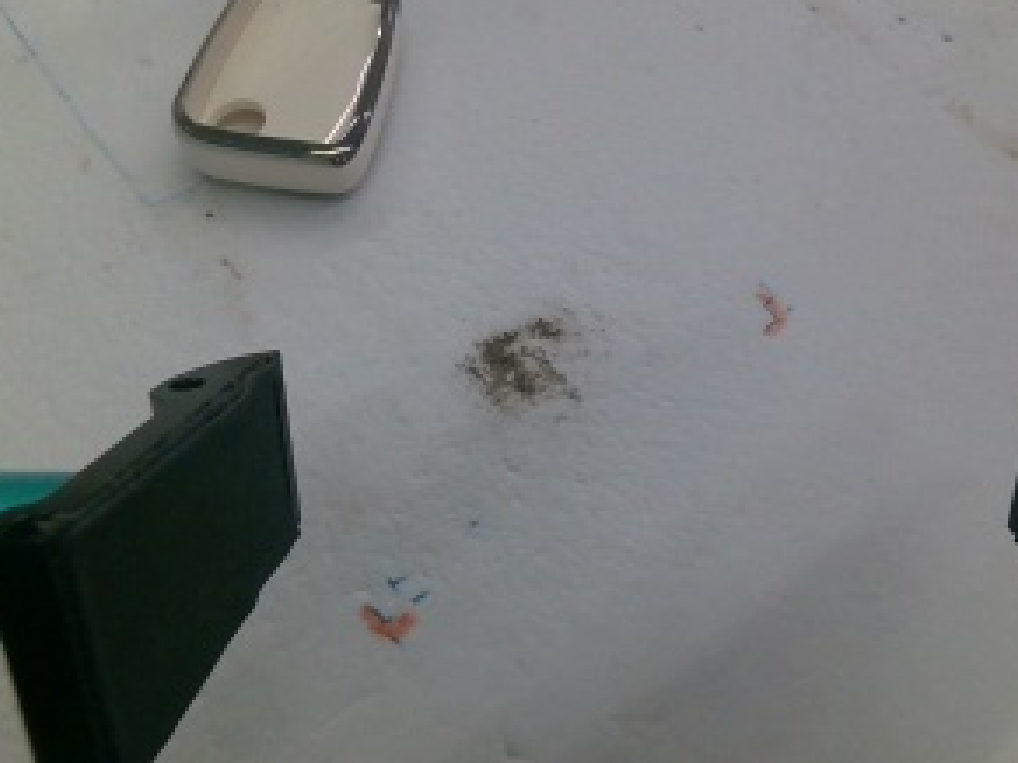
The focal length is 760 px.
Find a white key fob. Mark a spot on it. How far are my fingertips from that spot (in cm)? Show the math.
Where the fingertips would meet: at (642, 393), depth ≈ 11.4 cm
White key fob: at (281, 99), depth ≈ 16.8 cm
Forward = object depth - fingertip depth = 16.8 - 11.4 = 5.4 cm
Right of the fingertips ≈ -7.5 cm
Down from the fingertips ≈ -6.1 cm
Total distance = sqrt(forward^2 + right^2 + down^2) = sqrt(5.4^2 + (-7.5)^2 + (-6.1)^2) = 11.1 cm
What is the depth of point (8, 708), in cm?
9.6
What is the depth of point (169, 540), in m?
0.068
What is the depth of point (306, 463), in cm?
14.0
